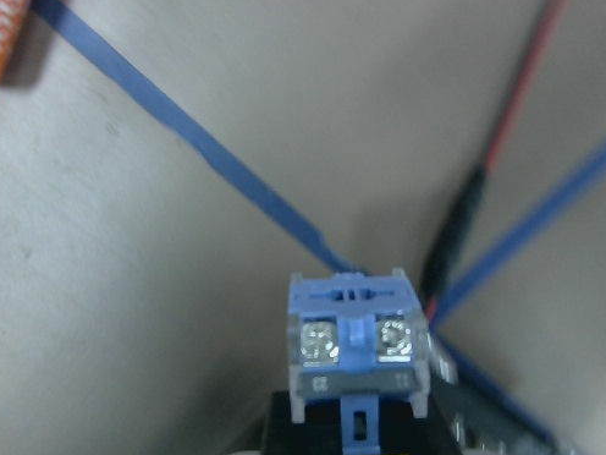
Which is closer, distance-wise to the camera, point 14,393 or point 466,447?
point 466,447

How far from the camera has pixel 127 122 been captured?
0.228 meters

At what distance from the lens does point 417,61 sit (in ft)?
0.736

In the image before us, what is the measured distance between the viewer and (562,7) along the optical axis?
0.219 meters

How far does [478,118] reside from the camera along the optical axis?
0.759ft

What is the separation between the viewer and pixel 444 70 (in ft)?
0.740

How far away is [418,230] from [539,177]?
0.055 metres

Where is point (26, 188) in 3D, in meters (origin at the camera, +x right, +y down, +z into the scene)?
(-0.114, -0.016, 0.235)

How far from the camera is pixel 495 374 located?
0.266 metres

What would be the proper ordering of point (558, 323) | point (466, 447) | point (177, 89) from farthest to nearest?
point (558, 323), point (177, 89), point (466, 447)

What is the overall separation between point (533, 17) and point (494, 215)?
0.081 metres

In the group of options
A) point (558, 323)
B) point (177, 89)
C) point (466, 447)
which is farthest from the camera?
point (558, 323)

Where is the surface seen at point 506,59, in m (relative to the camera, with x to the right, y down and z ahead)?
(0.081, -0.067, 0.225)

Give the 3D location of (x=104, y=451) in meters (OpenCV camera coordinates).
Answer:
(-0.095, 0.107, 0.271)

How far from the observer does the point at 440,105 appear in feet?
0.753

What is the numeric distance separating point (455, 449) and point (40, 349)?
20.0 centimetres

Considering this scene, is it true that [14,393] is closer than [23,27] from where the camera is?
No

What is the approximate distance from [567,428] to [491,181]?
0.132 meters

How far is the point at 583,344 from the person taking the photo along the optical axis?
0.861ft

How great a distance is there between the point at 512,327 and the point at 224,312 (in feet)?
0.430

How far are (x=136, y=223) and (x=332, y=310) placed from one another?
0.129m

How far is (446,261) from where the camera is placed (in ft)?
0.797

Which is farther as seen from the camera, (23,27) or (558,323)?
(558,323)
